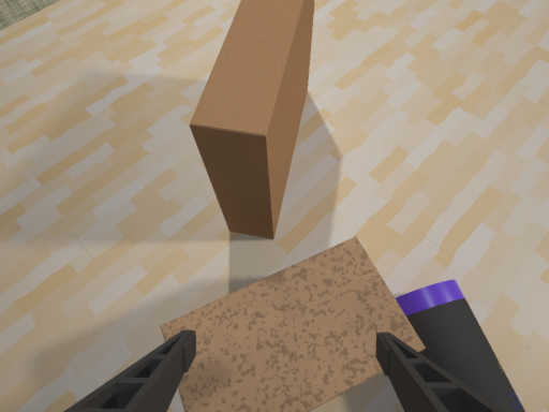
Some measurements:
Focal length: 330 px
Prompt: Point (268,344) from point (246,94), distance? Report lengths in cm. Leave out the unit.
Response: 15.3

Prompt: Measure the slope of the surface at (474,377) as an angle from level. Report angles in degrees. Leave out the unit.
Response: 6

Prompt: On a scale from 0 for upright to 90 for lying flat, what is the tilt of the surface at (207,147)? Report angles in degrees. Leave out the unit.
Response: 0

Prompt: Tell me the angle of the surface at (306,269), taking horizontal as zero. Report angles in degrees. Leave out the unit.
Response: 0

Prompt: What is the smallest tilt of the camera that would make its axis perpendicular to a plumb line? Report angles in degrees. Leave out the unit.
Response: 63

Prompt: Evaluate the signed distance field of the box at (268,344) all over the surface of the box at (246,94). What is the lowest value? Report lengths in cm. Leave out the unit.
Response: 5.7

